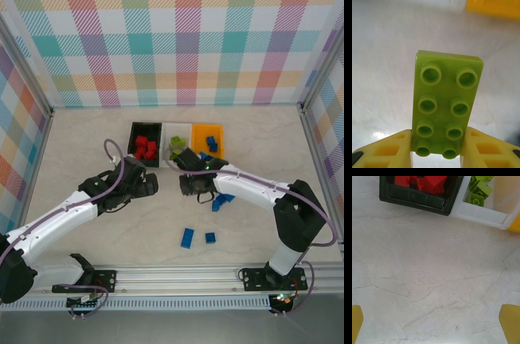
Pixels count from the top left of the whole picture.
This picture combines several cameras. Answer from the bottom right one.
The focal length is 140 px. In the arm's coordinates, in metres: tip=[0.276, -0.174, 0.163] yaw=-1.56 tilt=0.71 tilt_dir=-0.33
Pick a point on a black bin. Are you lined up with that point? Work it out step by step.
Black bin: pixel (414, 199)
Where the gripper would land if lowered straight down: (406, 298)
Offset right in the image ≈ 0.005 m
Offset up in the image ≈ 0.158 m
Image right, in the arm's axes = (cos(yaw), sin(yaw)) = (cos(-1.56), sin(-1.56)) = (0.011, -1.000)
Image up, in the arm's axes = (-sin(yaw), cos(yaw)) = (1.000, 0.011)
Move = offset right × image right + offset up × image up = 0.005 × (0.011, -1.000) + 0.158 × (1.000, 0.011) = (0.158, -0.003) m
New position = tip + move = (0.276, -0.174) + (0.158, -0.003) = (0.434, -0.177) m
Distance to move = √(0.158² + (-0.003)²) = 0.158 m
Lined up (within 0.02 m)? 0.158 ≥ 0.02, so no
